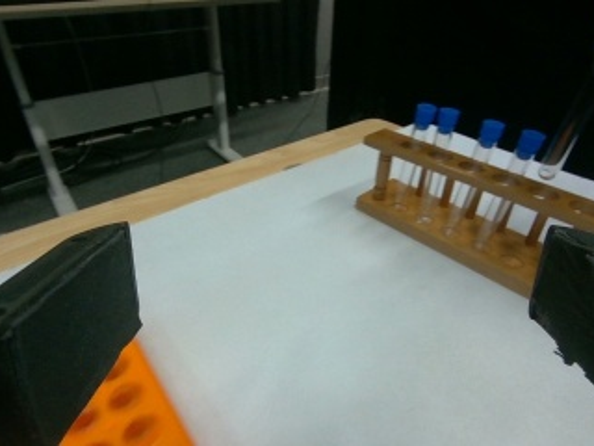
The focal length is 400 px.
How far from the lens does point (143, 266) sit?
0.36 metres

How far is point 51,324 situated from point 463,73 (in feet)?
4.12

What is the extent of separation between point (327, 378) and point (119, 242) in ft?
0.73

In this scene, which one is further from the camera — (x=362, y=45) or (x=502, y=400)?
(x=362, y=45)

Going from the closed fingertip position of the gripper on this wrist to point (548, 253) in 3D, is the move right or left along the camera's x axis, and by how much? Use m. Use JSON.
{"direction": "right", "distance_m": 0.043}

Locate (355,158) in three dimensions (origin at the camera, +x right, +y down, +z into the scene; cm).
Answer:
(8.0, -8.8, 55.2)

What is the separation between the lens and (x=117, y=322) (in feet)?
0.26

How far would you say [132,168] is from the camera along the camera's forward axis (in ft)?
6.11

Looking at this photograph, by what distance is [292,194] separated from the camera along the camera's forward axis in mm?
472

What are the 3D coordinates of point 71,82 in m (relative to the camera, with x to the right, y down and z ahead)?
(-0.953, -0.593, 1.690)

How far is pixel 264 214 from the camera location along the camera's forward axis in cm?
43.7

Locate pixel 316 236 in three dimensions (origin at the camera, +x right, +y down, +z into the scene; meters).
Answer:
(0.019, 0.014, 0.404)

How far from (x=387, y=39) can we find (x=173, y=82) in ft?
3.02

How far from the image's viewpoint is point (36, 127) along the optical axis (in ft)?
4.75

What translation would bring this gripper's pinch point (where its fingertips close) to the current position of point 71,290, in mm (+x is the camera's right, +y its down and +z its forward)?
(-47, 4, -47)

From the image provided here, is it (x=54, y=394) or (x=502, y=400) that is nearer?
(x=54, y=394)

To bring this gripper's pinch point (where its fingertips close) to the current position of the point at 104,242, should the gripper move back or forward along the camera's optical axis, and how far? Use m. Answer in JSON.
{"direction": "back", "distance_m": 0.036}

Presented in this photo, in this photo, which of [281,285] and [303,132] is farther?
[303,132]

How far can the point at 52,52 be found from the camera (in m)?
1.59

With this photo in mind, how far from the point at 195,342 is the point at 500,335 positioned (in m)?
0.23

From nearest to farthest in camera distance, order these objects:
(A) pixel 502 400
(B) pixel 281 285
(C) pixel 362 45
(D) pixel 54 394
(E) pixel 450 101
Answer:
(D) pixel 54 394
(A) pixel 502 400
(B) pixel 281 285
(E) pixel 450 101
(C) pixel 362 45

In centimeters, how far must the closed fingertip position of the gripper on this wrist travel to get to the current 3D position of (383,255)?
27.9

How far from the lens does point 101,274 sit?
75 mm

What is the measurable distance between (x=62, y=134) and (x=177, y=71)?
71.5 cm

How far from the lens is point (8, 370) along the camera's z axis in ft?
0.18

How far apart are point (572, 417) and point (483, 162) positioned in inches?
7.91

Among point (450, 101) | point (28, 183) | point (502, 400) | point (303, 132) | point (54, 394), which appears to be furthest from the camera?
point (303, 132)
